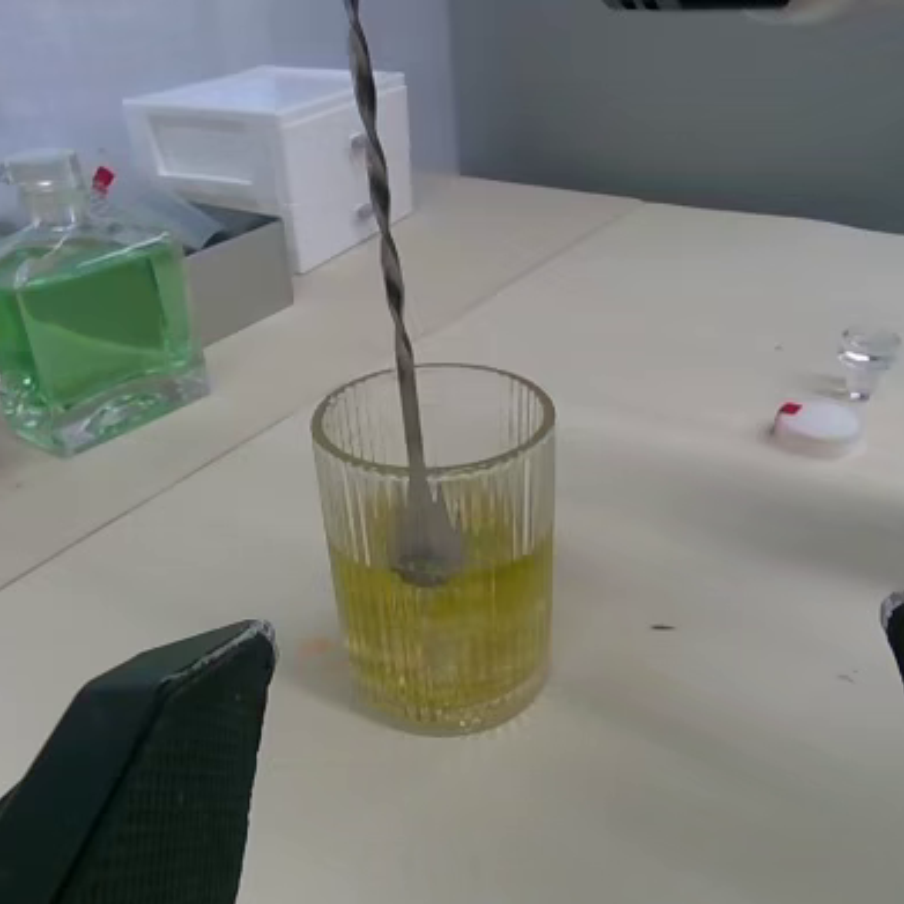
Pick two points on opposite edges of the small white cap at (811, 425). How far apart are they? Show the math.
Real size ≈ 3.7 cm
Endpoints: (778, 417), (859, 437)
Size in pixels = √((859 − 778)² + (437 − 417)²) = 83 px
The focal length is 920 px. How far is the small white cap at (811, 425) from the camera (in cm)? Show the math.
Distance = focal length × real size / size in pixels = 920 × 3.7 / 83 = 41.0 cm
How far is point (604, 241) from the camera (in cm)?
67.5
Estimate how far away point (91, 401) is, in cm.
43.2
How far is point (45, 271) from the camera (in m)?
0.41
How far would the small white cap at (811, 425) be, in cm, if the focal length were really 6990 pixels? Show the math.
Distance = focal length × real size / size in pixels = 6990 × 3.7 / 83 = 311.6 cm
